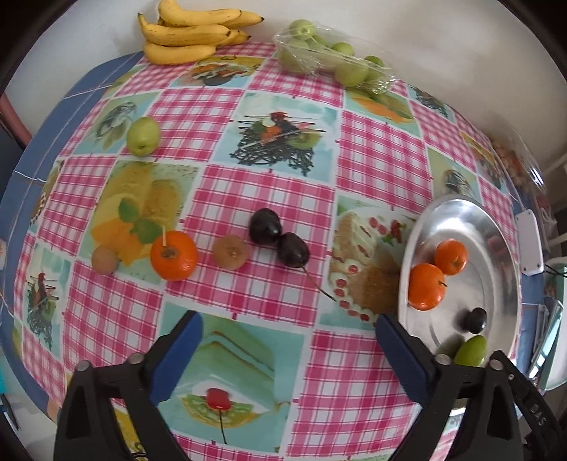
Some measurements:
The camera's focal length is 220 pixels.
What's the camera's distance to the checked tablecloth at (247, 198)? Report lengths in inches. 7.2
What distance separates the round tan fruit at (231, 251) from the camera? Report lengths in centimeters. 14.8
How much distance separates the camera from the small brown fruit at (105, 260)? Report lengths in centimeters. 13.6
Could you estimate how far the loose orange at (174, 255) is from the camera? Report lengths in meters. 0.134
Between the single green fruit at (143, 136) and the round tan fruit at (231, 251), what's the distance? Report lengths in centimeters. 15.2
